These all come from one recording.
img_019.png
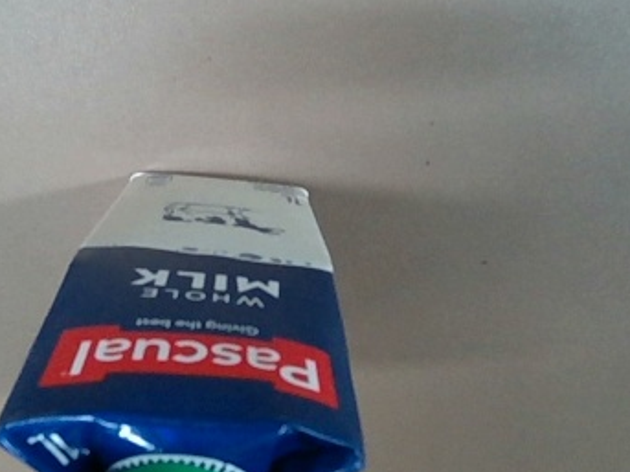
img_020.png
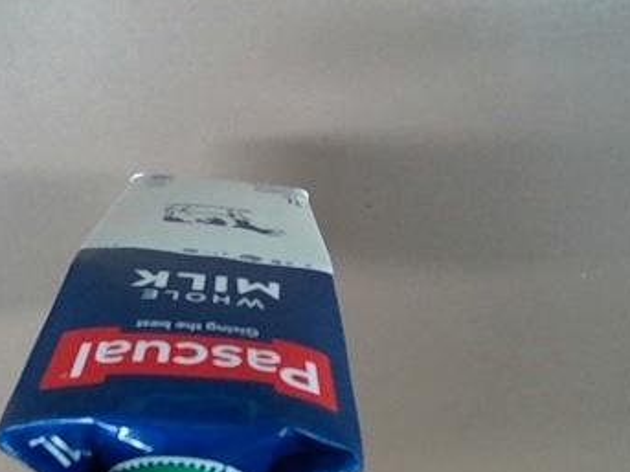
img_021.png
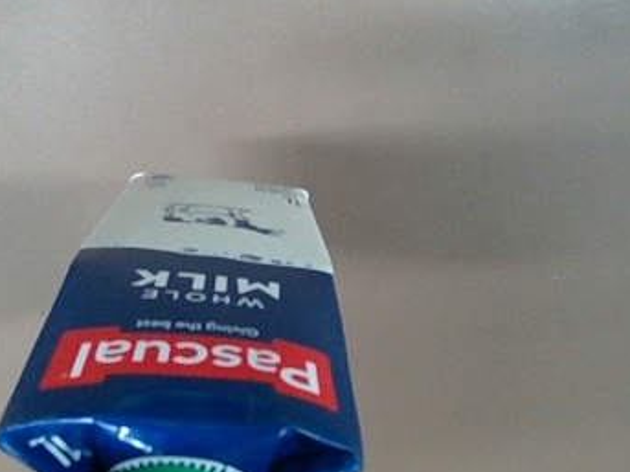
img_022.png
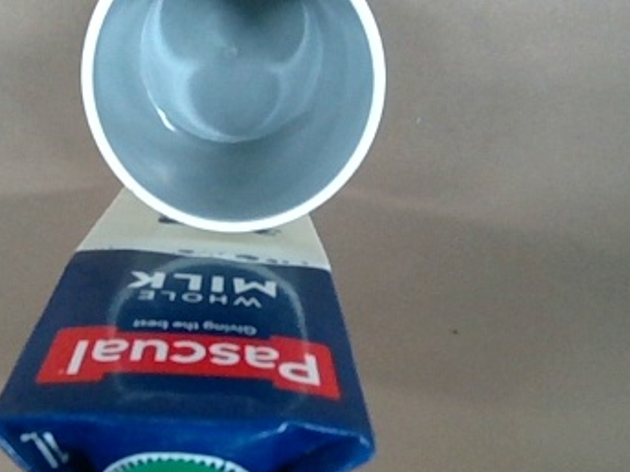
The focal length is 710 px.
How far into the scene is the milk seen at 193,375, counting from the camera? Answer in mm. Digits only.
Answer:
133
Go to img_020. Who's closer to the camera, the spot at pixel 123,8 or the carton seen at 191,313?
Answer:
carton seen at 191,313
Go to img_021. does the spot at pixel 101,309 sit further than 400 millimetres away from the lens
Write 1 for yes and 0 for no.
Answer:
0
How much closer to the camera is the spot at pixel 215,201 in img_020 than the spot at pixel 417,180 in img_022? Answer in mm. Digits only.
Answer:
91
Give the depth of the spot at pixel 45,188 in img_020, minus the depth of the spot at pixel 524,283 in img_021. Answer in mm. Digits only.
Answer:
-73
